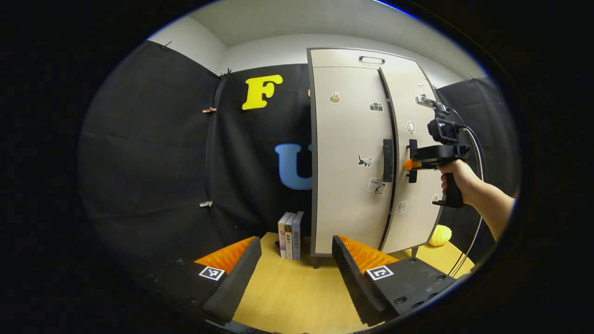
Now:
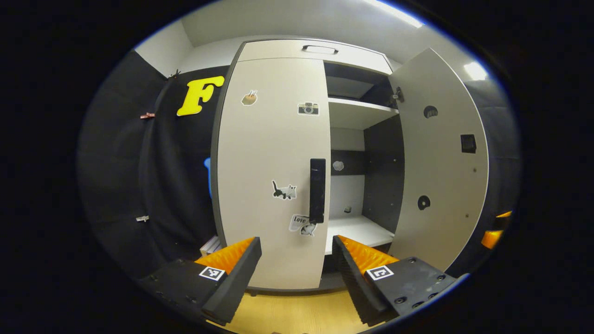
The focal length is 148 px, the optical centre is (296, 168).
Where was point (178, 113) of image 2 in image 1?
[243, 107]
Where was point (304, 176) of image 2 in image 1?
[378, 151]
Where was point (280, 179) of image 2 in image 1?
[362, 153]
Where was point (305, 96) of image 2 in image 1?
[372, 98]
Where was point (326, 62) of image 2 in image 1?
[379, 71]
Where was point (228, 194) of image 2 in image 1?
[326, 165]
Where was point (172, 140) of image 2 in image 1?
[240, 131]
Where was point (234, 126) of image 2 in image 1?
[328, 118]
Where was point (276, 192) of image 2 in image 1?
[360, 161]
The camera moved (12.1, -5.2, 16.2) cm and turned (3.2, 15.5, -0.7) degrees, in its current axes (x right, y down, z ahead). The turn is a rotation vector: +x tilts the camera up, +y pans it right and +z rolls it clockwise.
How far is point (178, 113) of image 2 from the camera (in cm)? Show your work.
Match in image 1: (243, 107)
Lens distortion: too large to triangulate
Depth ≈ 62.7 cm
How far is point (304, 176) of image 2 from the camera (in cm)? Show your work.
Match in image 1: (378, 151)
Lens distortion: too large to triangulate
Depth ≈ 31.1 cm
